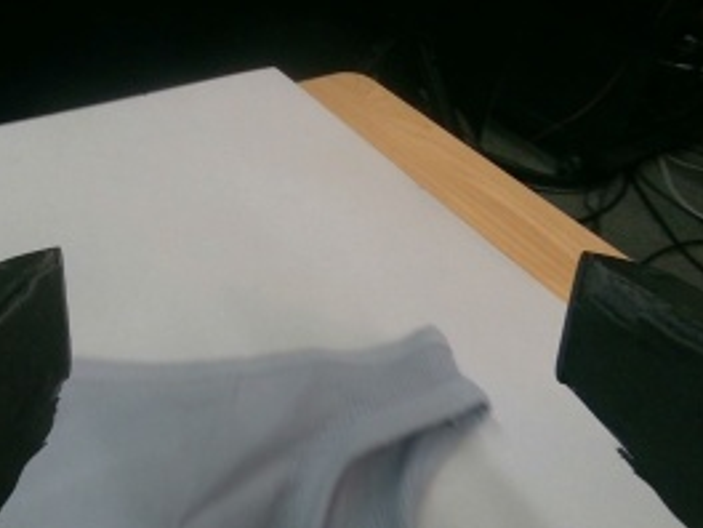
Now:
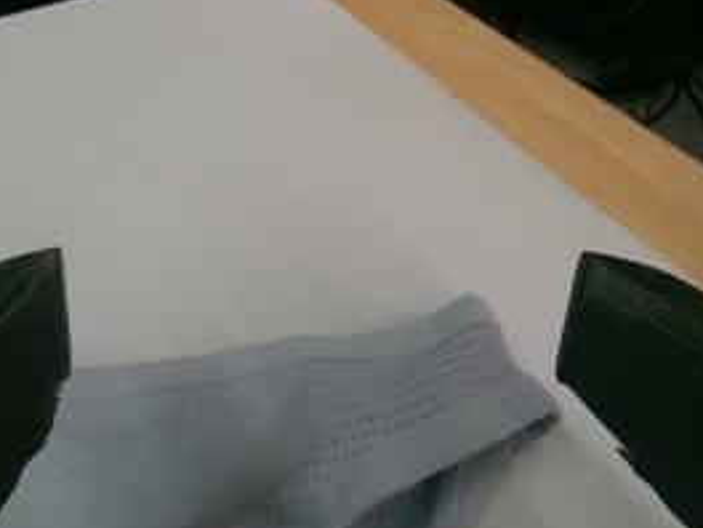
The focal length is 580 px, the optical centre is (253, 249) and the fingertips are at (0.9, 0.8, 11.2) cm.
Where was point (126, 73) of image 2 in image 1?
[165, 159]
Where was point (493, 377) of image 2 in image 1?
[445, 379]
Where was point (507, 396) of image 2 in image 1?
[454, 390]
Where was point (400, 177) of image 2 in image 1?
[377, 245]
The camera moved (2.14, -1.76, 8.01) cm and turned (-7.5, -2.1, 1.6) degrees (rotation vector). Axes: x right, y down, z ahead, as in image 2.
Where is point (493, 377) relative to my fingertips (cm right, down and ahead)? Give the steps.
Same point in image 1: (445, 379)
Lens distortion: small
Without the rotation = (445, 379) rotated by (7.5, 2.1, -1.6) degrees = (467, 297)
Shift in y = 297 − 377 = -80 px
Pixels from centre = 297 − 249 = 48 px
Depth = (focal length × move down − pixels from centre × move ahead) / shift = (580 × (-1.76) − 48 × 8.01) / (-80) = (-1020.8 − 384.48) / (-80) = -1405.28 / (-80) = 17.6 cm
Right of the camera = (x − centre x) × depth / focal length = (493 − 253) × 17.6 / 580 = 7.3 cm
Down from the camera = (y − centre y) × depth / focal length = (377 − 249) × 17.6 / 580 = 3.9 cm
From the fingertips = (right, down, depth) − fingertips = (7.3, 3.9, 17.6) − (0.9, 0.8, 11.2) = (6.4, 3.1, 6.4) cm
Between the fingers? no
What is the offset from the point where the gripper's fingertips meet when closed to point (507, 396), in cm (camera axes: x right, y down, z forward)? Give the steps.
Same point in image 1: (454, 390)
Lens distortion: small
Without the rotation = (454, 390) rotated by (7.5, 2.1, -1.6) degrees = (476, 307)
Shift in y = 307 − 396 = -89 px
Pixels from centre = 307 − 249 = 58 px
Depth = (focal length × move down − pixels from centre × move ahead) / shift = (580 × (-1.76) − 58 × 8.01) / (-89) = (-1020.8 − 464.58) / (-89) = -1485.38 / (-89) = 16.7 cm
Right of the camera = (x − centre x) × depth / focal length = (507 − 253) × 16.7 / 580 = 7.3 cm
Down from the camera = (y − centre y) × depth / focal length = (396 − 249) × 16.7 / 580 = 4.2 cm
From the fingertips = (right, down, depth) − fingertips = (7.3, 4.2, 16.7) − (0.9, 0.8, 11.2) = (6.4, 3.4, 5.5) cm
Between the fingers? no
